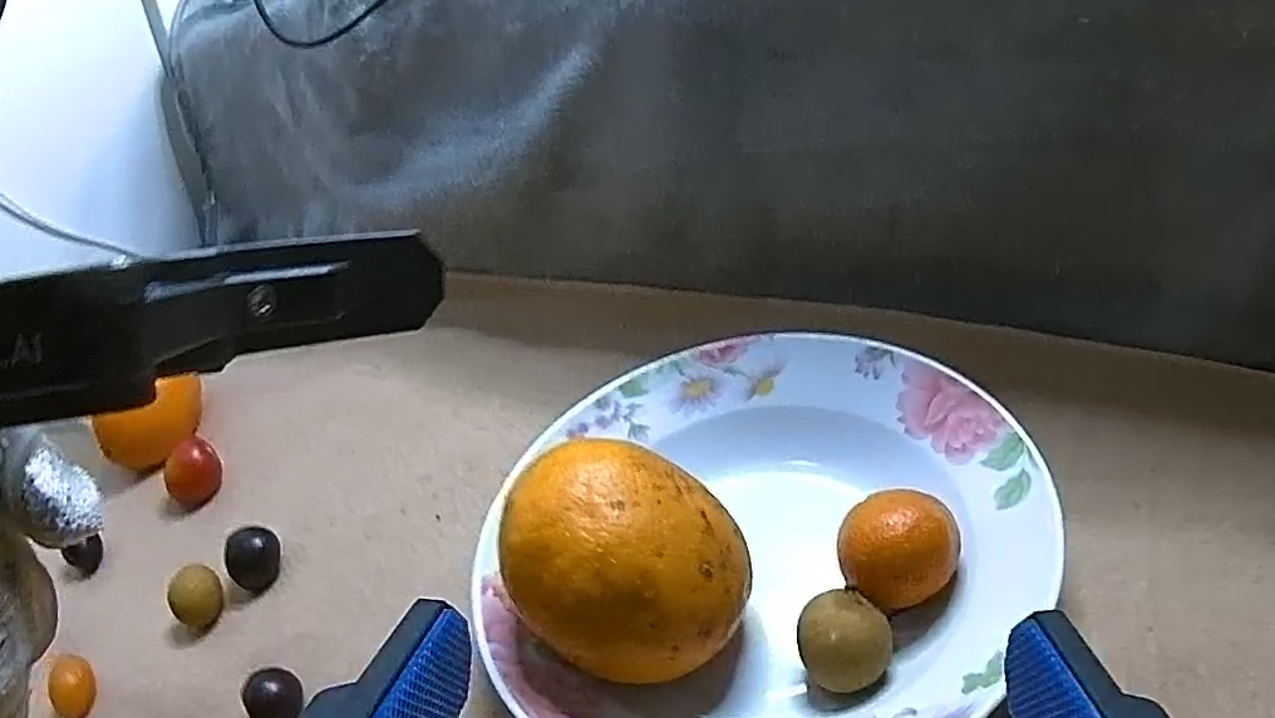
To put a marker next to the dark round fruit at pixel (270, 693) on the side nearest the orange at pixel (625, 564), should it go on the right or left of the dark round fruit at pixel (270, 693) in the photo?
right

If this photo were turned upside down, which would then appear higher in it: the orange at pixel (625, 564) or the dark round fruit at pixel (270, 693)?
the dark round fruit

If the orange at pixel (625, 564) and the dark round fruit at pixel (270, 693) traded places, would the orange at pixel (625, 564) then be on the right or left of the dark round fruit at pixel (270, 693) in the photo?
left

